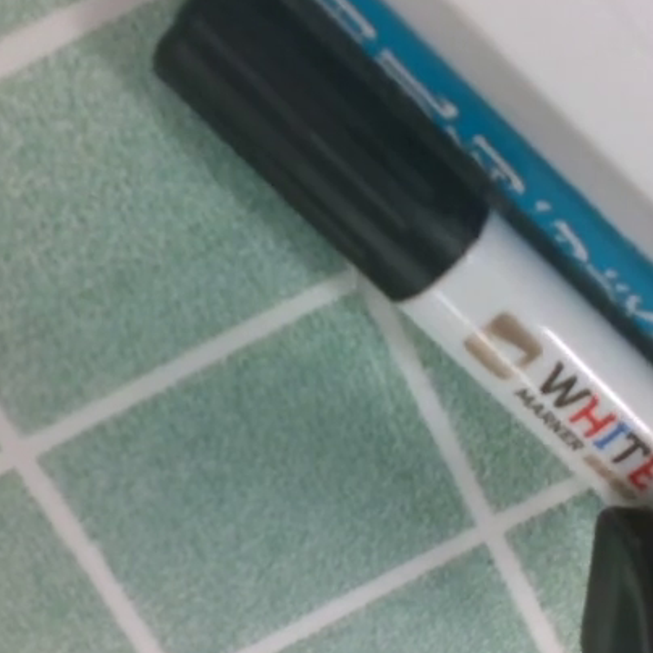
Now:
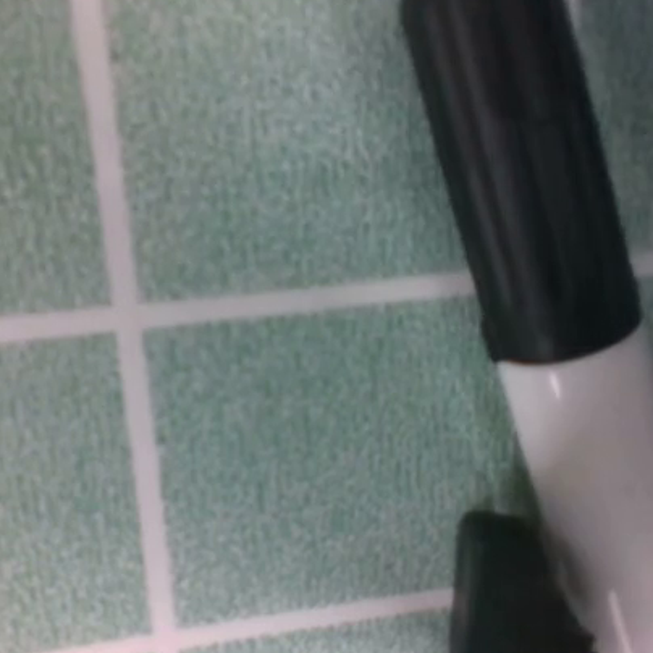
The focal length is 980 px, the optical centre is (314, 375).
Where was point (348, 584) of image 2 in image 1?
[309, 594]
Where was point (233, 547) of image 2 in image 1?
[195, 598]
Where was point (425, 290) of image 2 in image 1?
[257, 329]
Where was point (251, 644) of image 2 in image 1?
out of view
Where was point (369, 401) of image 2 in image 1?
[251, 439]
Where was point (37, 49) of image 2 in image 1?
out of view
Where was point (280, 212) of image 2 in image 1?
[100, 321]
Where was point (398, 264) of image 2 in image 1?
[221, 321]
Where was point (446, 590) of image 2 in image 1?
[400, 568]
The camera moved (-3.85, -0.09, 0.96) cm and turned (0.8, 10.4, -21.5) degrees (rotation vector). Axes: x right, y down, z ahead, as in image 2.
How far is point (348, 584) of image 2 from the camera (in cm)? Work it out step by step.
Match in image 1: (309, 594)
Lens distortion: small
Corrected for the turn = (309, 594) rotated by (-0.8, -10.4, 21.5) degrees = (47, 563)
Disparity in x = 47 − 348 = -301 px
Pixels from centre = 47 − 314 = -267 px
Depth = (focal length × move right − pixels from centre × move ahead) ÷ disparity = (980 × (-3.85) − (-267) × 0.96) ÷ (-301) = (-3773 − (-256.32)) ÷ (-301) = -3516.68 ÷ (-301) = 11.7 cm
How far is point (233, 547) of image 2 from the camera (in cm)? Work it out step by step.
Match in image 1: (195, 598)
Lens distortion: small
Corrected for the turn = (195, 598) rotated by (-0.8, -10.4, 21.5) degrees = (-70, 527)
Disparity in x = -70 − 233 = -303 px
Pixels from centre = -70 − 314 = -384 px
Depth = (focal length × move right − pixels from centre × move ahead) ÷ disparity = (980 × (-3.85) − (-384) × 0.96) ÷ (-303) = (-3773 − (-368.64)) ÷ (-303) = -3404.36 ÷ (-303) = 11.2 cm
